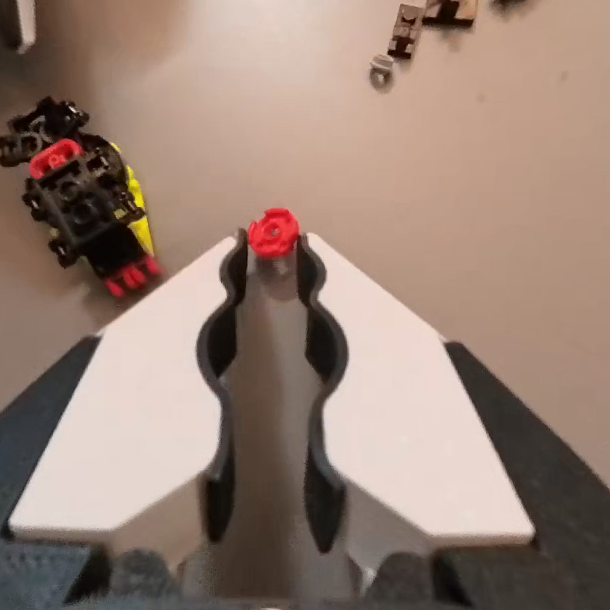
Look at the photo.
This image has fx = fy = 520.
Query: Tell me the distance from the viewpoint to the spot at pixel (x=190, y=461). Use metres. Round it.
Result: 0.07 m.
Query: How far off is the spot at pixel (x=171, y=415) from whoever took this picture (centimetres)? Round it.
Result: 8 cm.
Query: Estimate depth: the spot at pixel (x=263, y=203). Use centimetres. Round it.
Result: 16 cm.
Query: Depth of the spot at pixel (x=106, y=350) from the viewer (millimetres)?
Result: 90 mm.
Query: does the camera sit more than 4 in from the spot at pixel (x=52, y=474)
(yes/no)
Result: No.
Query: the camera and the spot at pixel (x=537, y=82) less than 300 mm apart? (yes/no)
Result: Yes.
